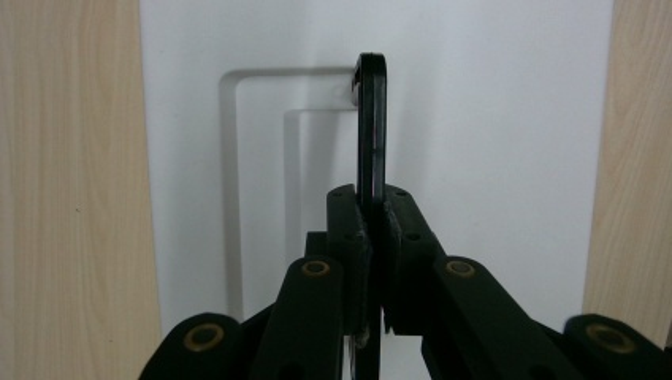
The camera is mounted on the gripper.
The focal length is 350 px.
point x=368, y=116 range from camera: 9.4 cm
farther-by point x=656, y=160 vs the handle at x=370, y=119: 16.3 cm
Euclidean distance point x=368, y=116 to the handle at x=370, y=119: 0.1 cm
